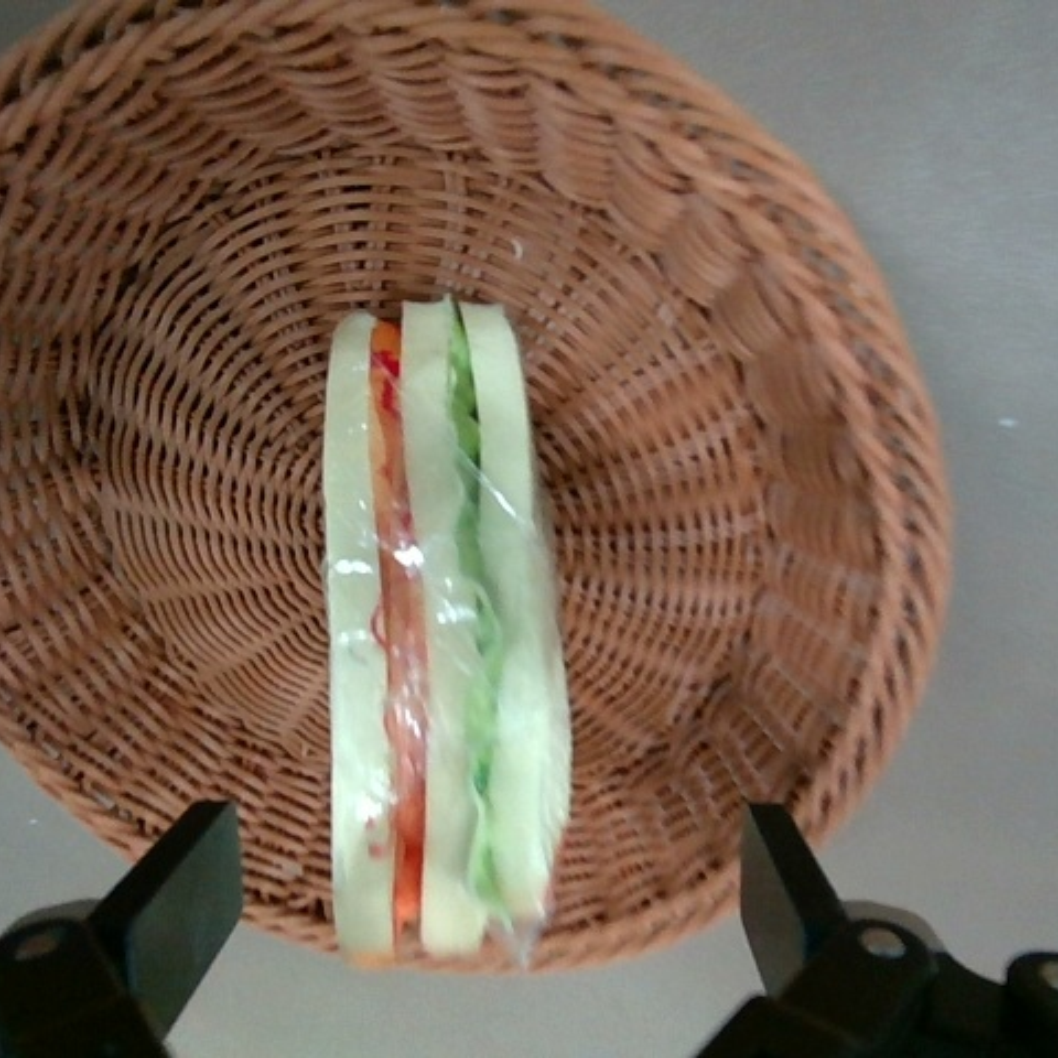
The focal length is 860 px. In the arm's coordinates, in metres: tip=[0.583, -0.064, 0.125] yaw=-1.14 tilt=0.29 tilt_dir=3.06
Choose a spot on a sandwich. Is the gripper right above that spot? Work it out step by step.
Sandwich: pixel (446, 640)
Where the gripper would land: (527, 713)
Gap right in the picture ≈ -0.019 m
Gap up in the picture ≈ 0.016 m
Picture right, in the arm's axes = (cos(yaw), sin(yaw)) = (cos(-1.14), sin(-1.14)) = (0.418, -0.909)
Picture up, in the arm's axes = (-sin(yaw), cos(yaw)) = (0.909, 0.418)
Move = gap right × picture right + gap up × picture up = -0.019 × (0.418, -0.909) + 0.016 × (0.909, 0.418) = (0.007, 0.024) m
Target = tip + move = (0.583, -0.064) + (0.007, 0.024) = (0.590, -0.040) m
Length of the move = √(0.007² + 0.024²) = 0.025 m
Lined up (within 0.02 m)? 0.025 ≥ 0.02, so no
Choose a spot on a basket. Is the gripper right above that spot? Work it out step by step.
Basket: pixel (776, 439)
Where the gripper would land: (527, 713)
Gap right in the picture ≈ 0.057 m
Gap up in the picture ≈ 0.044 m
Picture right, in the arm's axes = (cos(yaw), sin(yaw)) = (cos(-1.14), sin(-1.14)) = (0.418, -0.909)
Picture up, in the arm's axes = (-sin(yaw), cos(yaw)) = (0.909, 0.418)
Move = gap right × picture right + gap up × picture up = 0.057 × (0.418, -0.909) + 0.044 × (0.909, 0.418) = (0.064, -0.033) m
Target = tip + move = (0.583, -0.064) + (0.064, -0.033) = (0.647, -0.097) m
Length of the move = √(0.064² + (-0.033)²) = 0.072 m
Lined up (within 0.02 m)? 0.072 ≥ 0.02, so no
